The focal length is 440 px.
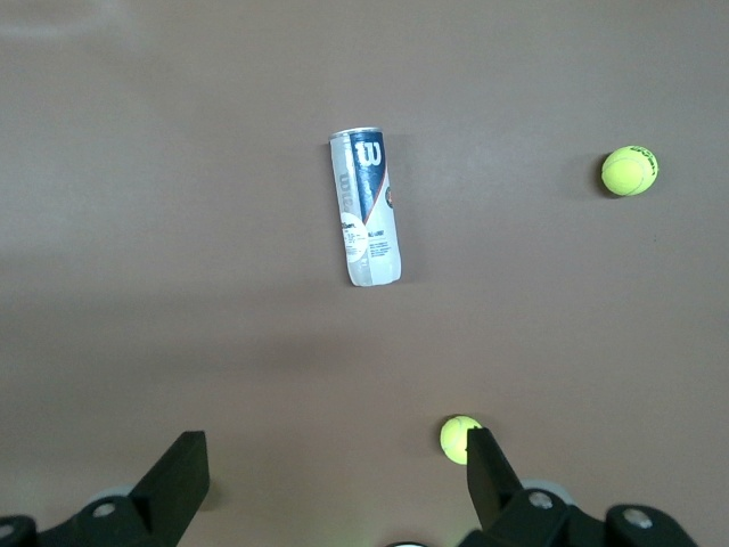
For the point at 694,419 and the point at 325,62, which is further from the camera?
the point at 694,419

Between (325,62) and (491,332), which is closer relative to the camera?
(325,62)

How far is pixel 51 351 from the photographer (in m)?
0.701

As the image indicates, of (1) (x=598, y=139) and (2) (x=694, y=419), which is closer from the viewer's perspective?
(1) (x=598, y=139)

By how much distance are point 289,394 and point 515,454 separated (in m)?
0.374

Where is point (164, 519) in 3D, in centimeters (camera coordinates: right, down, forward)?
(-5.5, 6.7, 11.9)

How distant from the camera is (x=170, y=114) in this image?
2.100 ft

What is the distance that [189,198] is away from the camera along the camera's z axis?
658 millimetres

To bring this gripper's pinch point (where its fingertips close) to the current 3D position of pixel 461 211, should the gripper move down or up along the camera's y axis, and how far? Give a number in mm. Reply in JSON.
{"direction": "up", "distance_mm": 154}

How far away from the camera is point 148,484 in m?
0.114

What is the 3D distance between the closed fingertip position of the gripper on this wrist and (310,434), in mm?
587

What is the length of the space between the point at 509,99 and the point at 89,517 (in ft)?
2.177

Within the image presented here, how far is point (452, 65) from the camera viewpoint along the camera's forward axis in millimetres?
620

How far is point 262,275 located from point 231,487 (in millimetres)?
364

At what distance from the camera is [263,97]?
0.633 m

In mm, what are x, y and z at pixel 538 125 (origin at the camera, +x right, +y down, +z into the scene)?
(246, -215, 630)

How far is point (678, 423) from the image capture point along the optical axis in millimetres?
689

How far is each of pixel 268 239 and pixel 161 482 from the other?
1.861 ft

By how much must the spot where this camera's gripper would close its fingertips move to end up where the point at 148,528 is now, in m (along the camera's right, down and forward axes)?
(-0.045, 0.005, -0.052)

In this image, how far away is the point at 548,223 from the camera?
65.0 centimetres

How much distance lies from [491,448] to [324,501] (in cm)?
69.0

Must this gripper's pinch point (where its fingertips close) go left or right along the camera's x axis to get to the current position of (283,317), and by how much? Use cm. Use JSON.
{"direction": "left", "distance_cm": 11.9}

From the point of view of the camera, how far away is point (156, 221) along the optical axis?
665mm

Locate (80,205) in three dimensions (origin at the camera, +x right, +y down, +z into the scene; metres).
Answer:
(-0.436, -0.106, 0.664)

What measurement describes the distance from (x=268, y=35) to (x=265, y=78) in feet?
0.188
